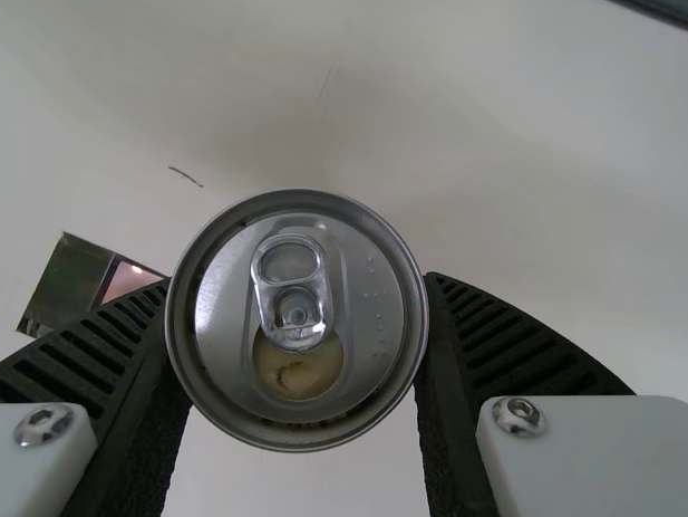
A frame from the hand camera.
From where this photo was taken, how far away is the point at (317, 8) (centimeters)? 25.9cm
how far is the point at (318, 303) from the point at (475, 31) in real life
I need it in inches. 9.6in
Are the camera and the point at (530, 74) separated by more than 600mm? no
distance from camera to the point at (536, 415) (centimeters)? 6.4cm
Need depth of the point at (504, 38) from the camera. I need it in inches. 10.4in
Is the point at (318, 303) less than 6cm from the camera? no
